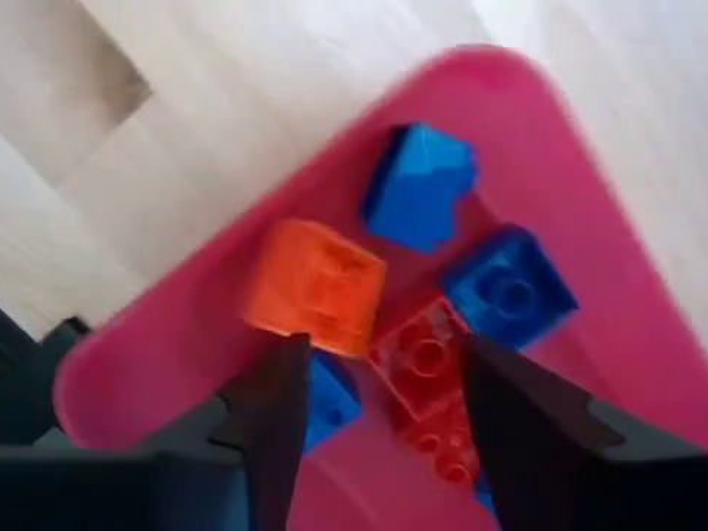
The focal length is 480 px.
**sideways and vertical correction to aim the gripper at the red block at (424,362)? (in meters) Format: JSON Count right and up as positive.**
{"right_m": 0.02, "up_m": -0.03}

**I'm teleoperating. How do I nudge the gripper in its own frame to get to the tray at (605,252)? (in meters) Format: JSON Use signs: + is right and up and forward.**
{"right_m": 0.08, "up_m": 0.00, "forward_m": 0.07}

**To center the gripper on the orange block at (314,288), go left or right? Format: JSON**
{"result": "left"}

